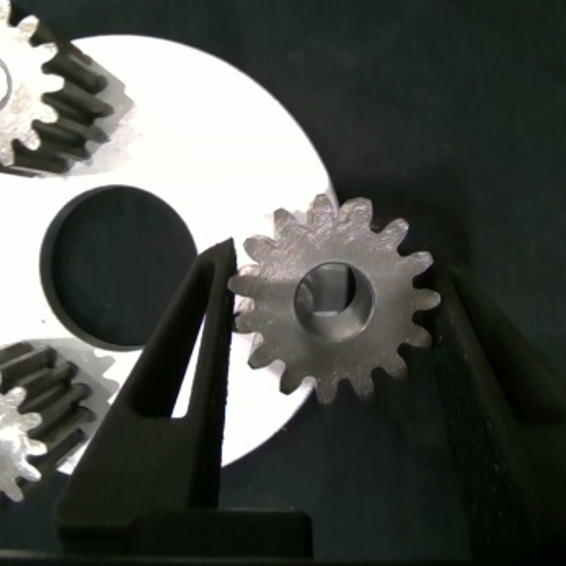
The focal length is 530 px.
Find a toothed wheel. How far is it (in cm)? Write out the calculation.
Position in the image: (331, 335)
Opposite edges: (315, 199), (352, 387)
Size in the image = √((352 - 315)² + (387 - 199)²) = 192 px
Real size ≈ 3.9 cm
Depth = focal length · real size / size in the image = 530 · 3.9 / 192 = 10.8 cm
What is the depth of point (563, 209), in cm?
15.7
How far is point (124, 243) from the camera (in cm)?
16.5
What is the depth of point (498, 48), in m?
0.154
